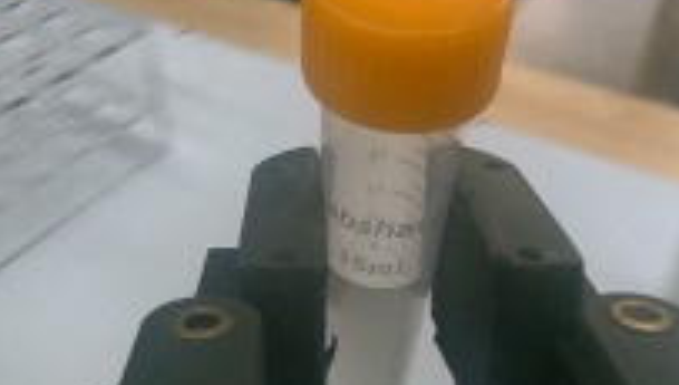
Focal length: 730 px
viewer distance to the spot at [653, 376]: 6 centimeters
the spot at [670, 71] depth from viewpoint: 158 centimeters
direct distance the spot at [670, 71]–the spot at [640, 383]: 169 centimeters
